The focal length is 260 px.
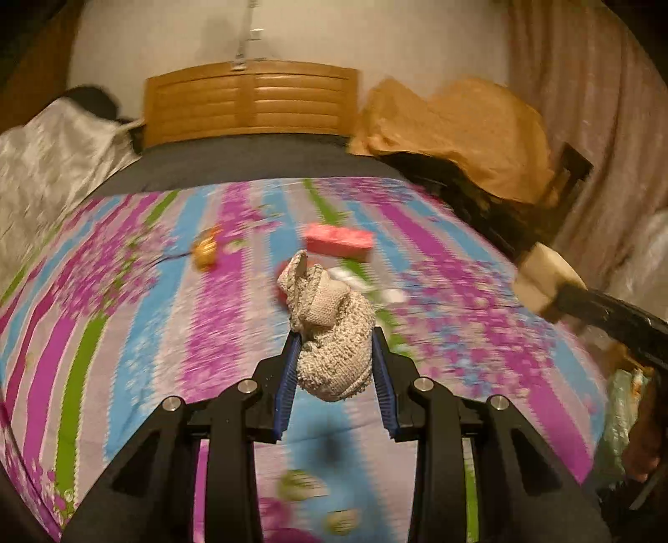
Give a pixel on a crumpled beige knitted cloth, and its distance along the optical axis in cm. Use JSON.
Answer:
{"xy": [330, 334], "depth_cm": 10.8}

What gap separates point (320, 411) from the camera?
253 mm

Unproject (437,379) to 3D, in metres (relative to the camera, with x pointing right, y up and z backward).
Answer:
(0.131, -0.134, -0.295)

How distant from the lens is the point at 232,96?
1268 mm

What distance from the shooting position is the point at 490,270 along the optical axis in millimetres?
507

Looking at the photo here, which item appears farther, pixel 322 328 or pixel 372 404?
pixel 372 404

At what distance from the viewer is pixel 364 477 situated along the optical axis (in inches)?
7.72

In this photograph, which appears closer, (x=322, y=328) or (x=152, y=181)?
(x=322, y=328)

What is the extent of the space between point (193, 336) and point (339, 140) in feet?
4.959

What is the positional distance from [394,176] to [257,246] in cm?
76.4

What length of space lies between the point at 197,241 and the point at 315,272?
39.0cm

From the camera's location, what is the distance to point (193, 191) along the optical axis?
701 millimetres

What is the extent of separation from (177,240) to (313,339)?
1.678 ft

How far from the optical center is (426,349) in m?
0.333

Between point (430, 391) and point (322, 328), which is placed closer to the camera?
point (430, 391)

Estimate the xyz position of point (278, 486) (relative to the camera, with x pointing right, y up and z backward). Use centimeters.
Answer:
(-5.5, -20.2, -17.9)

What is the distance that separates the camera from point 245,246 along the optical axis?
1.613 ft

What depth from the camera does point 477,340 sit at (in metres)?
0.352

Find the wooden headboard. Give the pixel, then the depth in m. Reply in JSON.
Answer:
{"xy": [251, 100], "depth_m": 1.324}
